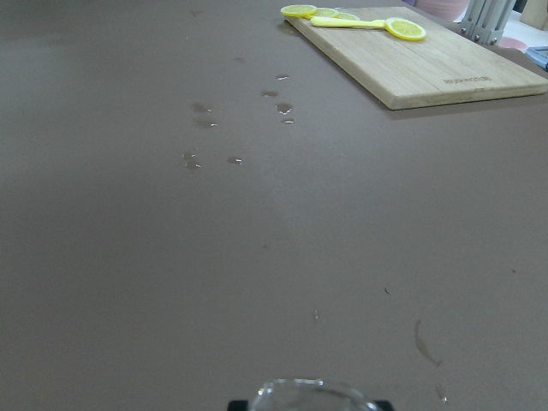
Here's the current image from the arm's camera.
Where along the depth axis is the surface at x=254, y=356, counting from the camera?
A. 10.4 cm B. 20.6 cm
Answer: B.
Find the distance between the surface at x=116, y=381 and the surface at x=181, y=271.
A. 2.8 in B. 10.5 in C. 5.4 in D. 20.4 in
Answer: A.
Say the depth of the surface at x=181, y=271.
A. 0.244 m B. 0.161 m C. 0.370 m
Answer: A.
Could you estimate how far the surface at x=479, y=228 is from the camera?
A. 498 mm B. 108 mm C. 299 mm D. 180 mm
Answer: C.
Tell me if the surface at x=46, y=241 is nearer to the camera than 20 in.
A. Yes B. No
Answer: A.
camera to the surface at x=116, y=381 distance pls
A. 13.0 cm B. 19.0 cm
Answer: B.
